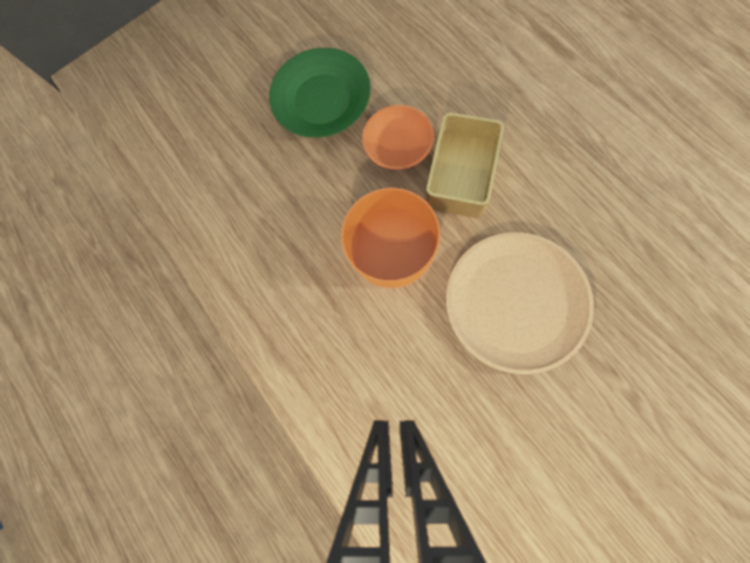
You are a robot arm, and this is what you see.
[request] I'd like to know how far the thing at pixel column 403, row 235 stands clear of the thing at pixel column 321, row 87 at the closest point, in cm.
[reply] 12 cm
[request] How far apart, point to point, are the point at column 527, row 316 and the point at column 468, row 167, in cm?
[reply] 21 cm
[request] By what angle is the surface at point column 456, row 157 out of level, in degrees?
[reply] 0 degrees
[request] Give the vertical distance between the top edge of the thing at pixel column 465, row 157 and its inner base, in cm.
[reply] 4 cm
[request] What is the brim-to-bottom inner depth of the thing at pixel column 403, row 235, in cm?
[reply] 5 cm
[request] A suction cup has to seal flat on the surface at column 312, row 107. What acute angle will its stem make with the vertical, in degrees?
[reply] 0 degrees
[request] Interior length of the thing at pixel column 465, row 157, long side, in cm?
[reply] 11 cm
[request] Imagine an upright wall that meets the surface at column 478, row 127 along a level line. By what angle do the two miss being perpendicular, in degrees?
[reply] 90 degrees
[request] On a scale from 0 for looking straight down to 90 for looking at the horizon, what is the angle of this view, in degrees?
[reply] 13 degrees
